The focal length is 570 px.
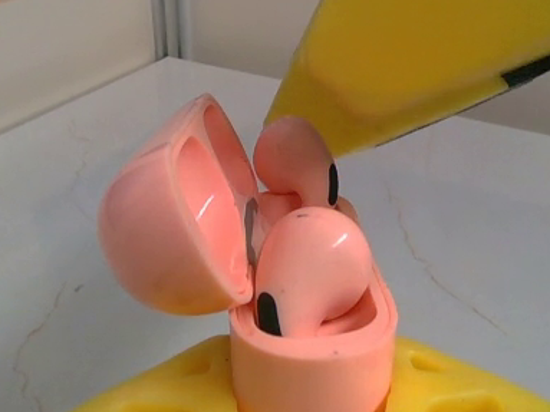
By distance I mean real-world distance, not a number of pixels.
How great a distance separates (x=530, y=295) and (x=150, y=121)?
0.41 meters

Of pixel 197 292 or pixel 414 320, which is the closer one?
pixel 197 292

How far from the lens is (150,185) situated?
63mm

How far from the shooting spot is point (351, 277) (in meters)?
0.07

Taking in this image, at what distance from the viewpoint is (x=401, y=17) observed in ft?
0.24

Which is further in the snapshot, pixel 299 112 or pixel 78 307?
pixel 78 307

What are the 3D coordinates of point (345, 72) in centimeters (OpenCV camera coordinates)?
(1.0, -1.9, 8.1)

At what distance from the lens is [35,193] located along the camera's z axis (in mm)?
477

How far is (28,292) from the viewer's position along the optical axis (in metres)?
0.38

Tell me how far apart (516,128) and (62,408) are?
1.677 ft

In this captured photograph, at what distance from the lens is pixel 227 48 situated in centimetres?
77.9

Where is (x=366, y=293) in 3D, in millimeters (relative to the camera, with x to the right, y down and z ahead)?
(12, 11, 75)

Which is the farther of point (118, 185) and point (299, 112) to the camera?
point (299, 112)

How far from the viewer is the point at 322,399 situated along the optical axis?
2.57 inches

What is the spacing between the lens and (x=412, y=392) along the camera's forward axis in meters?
0.07

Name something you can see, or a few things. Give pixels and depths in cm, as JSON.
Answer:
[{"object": "pink charging case", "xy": [310, 372], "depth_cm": 6.3}]

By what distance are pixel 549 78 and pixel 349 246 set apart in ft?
2.09

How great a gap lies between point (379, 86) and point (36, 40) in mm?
623
